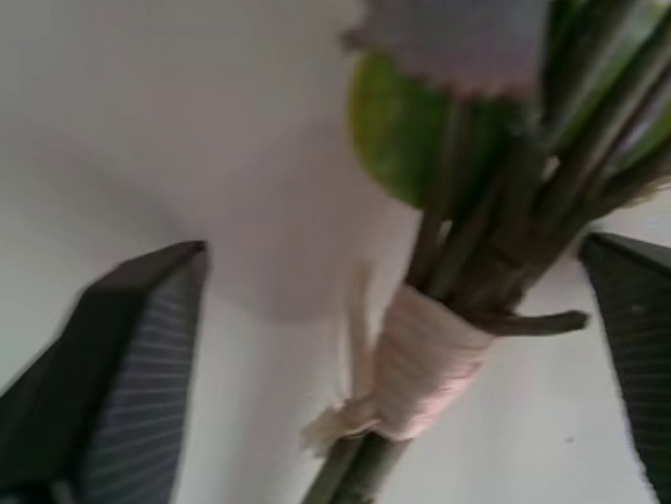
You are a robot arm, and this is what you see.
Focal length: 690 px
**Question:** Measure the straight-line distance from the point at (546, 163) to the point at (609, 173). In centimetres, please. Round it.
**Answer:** Straight line: 1 cm.

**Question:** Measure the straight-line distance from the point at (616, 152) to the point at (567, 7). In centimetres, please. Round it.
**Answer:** Straight line: 2 cm.

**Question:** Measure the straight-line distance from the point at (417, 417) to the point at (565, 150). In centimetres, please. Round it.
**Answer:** Straight line: 4 cm.

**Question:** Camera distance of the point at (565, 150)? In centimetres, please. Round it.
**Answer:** The point at (565, 150) sits about 8 cm away.

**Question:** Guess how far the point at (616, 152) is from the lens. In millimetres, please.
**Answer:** About 82 mm.

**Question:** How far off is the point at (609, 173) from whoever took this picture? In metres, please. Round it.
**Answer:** Estimated at 0.09 m.

